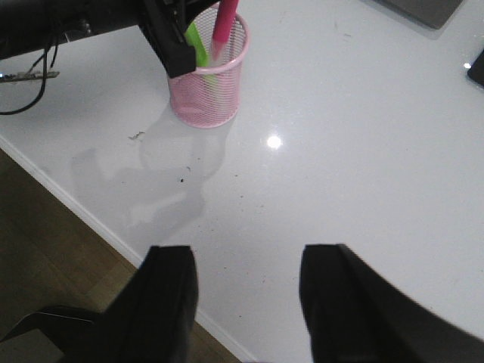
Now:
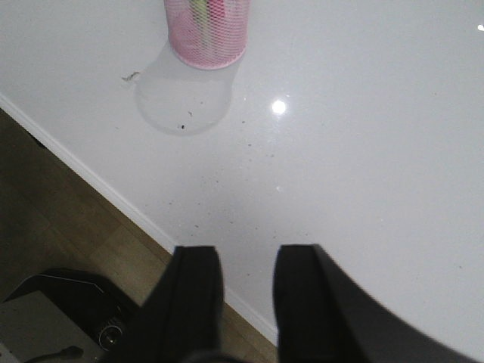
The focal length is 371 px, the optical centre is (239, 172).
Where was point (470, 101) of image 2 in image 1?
[438, 154]
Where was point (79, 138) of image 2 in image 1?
[89, 191]
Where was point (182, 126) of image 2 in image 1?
[181, 180]
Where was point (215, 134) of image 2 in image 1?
[210, 186]
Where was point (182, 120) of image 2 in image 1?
[182, 174]
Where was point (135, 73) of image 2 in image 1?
[140, 133]
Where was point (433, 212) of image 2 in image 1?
[407, 257]
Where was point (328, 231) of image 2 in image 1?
hidden
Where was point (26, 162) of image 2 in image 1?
[28, 200]
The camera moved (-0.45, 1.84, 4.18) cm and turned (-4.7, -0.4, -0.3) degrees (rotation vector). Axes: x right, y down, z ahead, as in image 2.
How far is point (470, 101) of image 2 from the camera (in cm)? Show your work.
In image 1: (438, 154)
Lens distortion: small
With the camera's turn undone = (438, 154) rotated by (4.7, 0.4, 0.3) degrees = (443, 124)
Disparity in x = 443 - 470 = -27 px
Pixels from centre = 443 - 239 = 204 px
Depth = (focal length · move right - pixels from centre · move ahead) / disparity = (371 · (-0.45) - 204 · 4.18) / (-27) = (-166.95 - 852.72) / (-27) = -1019.67 / (-27) = 37.8 cm
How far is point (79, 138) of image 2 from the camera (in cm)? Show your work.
In image 1: (89, 191)
Lens distortion: small
With the camera's turn undone = (89, 191) rotated by (4.7, 0.4, 0.3) degrees = (92, 160)
Disparity in y = 160 - 138 = 22 px
Pixels from centre = 160 - 172 = -12 px
Depth = (focal length · move down - pixels from centre · move ahead) / disparity = (371 · 1.84 - (-12) · 4.18) / 22 = (682.64 - (-50.16)) / 22 = 732.8 / 22 = 33.3 cm
